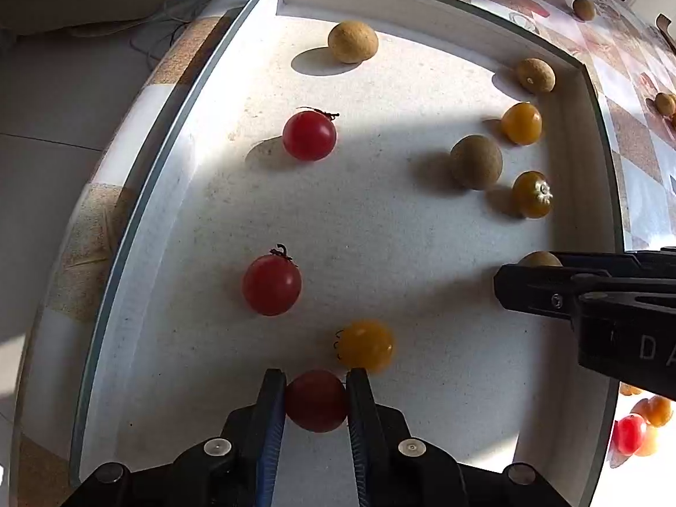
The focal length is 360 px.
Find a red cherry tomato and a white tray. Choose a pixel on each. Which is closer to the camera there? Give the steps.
Red cherry tomato: at (273, 279), depth ~ 12.7 cm
White tray: at (376, 227), depth ~ 15.2 cm
Compare the depths: 12.7 < 15.2
Answer: red cherry tomato
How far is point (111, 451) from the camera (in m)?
0.124
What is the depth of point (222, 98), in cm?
15.7
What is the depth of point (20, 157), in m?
0.762
